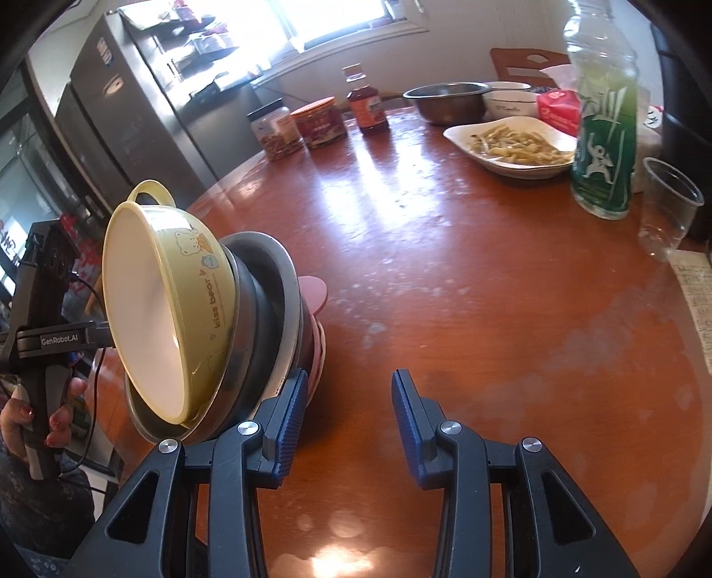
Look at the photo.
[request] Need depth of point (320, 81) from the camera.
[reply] Roughly 1026 mm
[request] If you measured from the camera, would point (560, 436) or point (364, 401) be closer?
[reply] Point (560, 436)
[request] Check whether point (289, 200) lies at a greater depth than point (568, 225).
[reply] Yes
